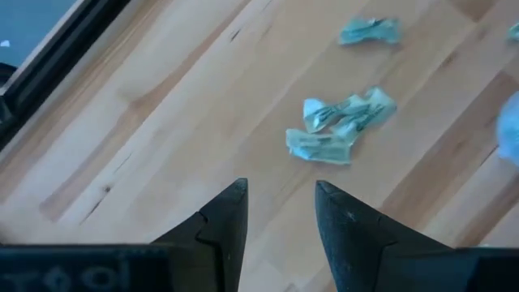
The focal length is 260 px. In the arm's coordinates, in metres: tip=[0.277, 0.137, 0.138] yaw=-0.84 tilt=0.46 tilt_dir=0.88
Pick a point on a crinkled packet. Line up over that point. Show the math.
Crinkled packet: pixel (374, 28)
Where the gripper would land: (283, 184)
Offset right in the picture ~ 0.088 m
Offset up in the picture ~ 0.146 m
Picture right, in the arm's axes = (cos(yaw), sin(yaw)) = (cos(-0.84), sin(-0.84)) = (0.667, -0.745)
Picture up, in the arm's axes = (-sin(yaw), cos(yaw)) = (0.745, 0.667)
Move = offset right * picture right + offset up * picture up = 0.088 * (0.667, -0.745) + 0.146 * (0.745, 0.667) = (0.167, 0.032) m
New position = tip + move = (0.277, 0.137) + (0.167, 0.032) = (0.444, 0.169) m
Distance to move = sqrt(0.167**2 + 0.032**2) = 0.170 m
Lined up already (within 0.02 m)? 0.170 >= 0.02, so no
